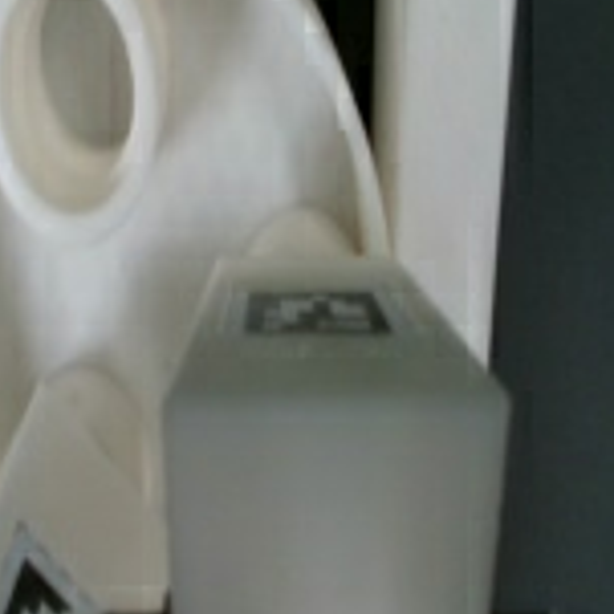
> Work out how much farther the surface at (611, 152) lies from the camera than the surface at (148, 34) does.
Approx. 3.9 cm
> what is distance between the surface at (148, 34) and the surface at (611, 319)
Approx. 12.5 cm
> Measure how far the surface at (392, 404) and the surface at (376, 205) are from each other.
Approx. 6.2 cm
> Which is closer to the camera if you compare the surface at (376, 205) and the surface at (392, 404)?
The surface at (392, 404)
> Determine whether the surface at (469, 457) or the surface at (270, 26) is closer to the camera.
The surface at (469, 457)
